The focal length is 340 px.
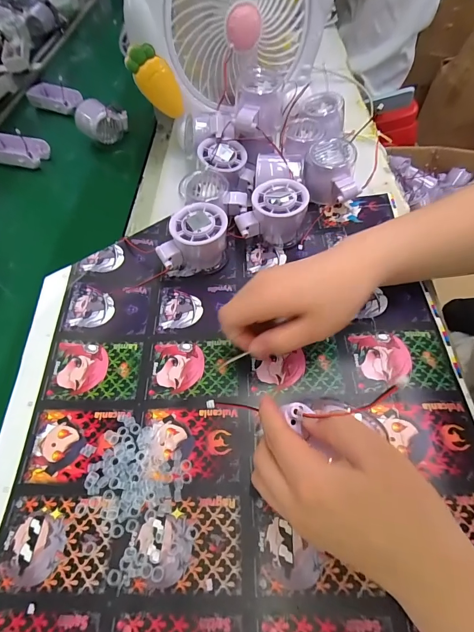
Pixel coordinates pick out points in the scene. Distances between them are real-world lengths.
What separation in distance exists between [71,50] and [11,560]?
1104mm

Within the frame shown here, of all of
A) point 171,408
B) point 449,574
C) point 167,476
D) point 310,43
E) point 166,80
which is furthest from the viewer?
point 310,43

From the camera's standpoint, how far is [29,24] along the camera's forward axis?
754 millimetres

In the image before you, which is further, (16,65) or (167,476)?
(16,65)

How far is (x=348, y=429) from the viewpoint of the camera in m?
0.210

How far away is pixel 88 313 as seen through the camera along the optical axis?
1.139 feet

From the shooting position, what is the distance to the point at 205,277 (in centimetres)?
37.8

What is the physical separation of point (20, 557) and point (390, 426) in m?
0.293

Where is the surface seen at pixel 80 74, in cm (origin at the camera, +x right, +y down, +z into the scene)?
(-43.1, -66.1, 91.3)

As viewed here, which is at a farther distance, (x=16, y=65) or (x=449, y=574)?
(x=16, y=65)

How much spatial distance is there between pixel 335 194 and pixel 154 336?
0.268 meters

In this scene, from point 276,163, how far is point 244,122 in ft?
0.198

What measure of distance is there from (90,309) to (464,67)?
1636 millimetres

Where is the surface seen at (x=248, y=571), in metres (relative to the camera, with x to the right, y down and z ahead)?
(0.007, 0.172, 0.239)

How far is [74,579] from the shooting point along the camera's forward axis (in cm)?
23.8

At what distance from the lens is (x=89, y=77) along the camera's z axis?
933 millimetres

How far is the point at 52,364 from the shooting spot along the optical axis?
1.050 feet

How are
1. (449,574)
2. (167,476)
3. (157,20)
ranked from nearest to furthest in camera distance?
(449,574) < (167,476) < (157,20)

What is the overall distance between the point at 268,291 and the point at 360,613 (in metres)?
0.214

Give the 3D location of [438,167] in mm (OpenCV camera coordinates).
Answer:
(579, -429, 1006)

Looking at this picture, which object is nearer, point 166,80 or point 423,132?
point 166,80

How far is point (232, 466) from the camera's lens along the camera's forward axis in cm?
27.6

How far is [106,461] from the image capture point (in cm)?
27.7
